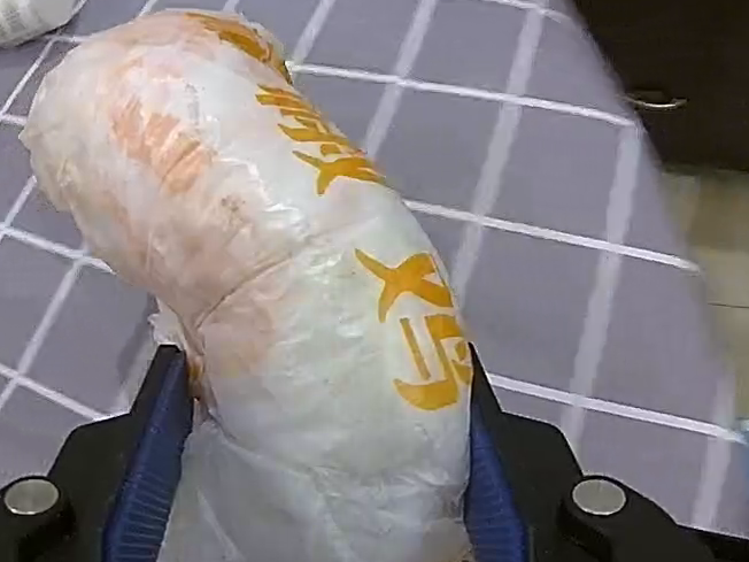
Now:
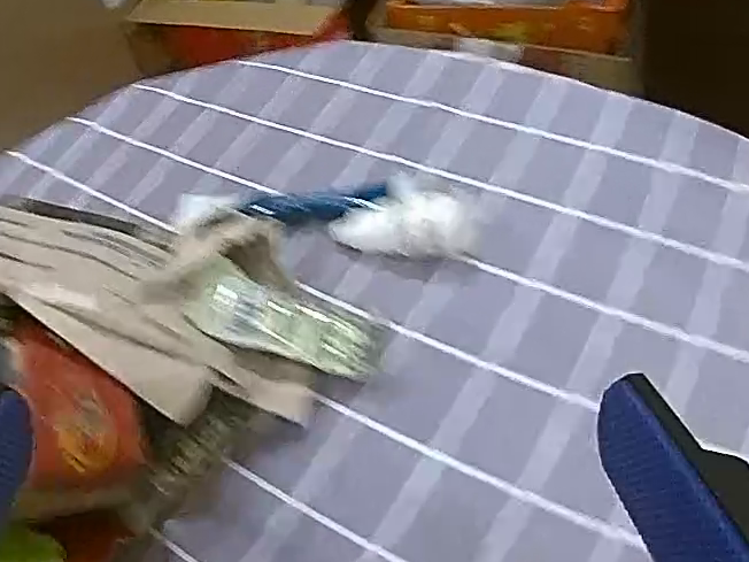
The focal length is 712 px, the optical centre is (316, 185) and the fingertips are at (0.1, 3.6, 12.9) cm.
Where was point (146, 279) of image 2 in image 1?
out of view
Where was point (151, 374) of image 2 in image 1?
out of view
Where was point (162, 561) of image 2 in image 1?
out of view
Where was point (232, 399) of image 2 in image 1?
out of view
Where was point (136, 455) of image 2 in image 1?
out of view
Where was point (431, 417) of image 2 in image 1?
[3, 193]
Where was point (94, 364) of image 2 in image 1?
out of view
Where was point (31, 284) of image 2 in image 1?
out of view
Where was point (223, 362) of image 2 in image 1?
out of view
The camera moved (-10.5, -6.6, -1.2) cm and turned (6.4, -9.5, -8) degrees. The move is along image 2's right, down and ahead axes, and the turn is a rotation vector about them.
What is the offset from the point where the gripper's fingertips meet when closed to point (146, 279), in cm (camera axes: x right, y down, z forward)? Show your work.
Match in image 1: out of view, so can't triangulate
Estimated depth: about 24.1 cm
Right of the camera: about -5.9 cm
Down from the camera: about 3.3 cm
From the fingertips = (right, down, depth) - fingertips = (-5.9, 3.3, 24.1) - (0.1, 3.6, 12.9) = (-6.0, -0.3, 11.2) cm
Between the fingers? no
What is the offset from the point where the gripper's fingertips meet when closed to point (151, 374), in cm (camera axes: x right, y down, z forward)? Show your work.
Match in image 1: out of view, so can't triangulate
Estimated depth: about 21.1 cm
Right of the camera: about -5.1 cm
Down from the camera: about 5.8 cm
From the fingertips = (right, down, depth) - fingertips = (-5.1, 5.8, 21.1) - (0.1, 3.6, 12.9) = (-5.2, 2.2, 8.2) cm
Between the fingers? no
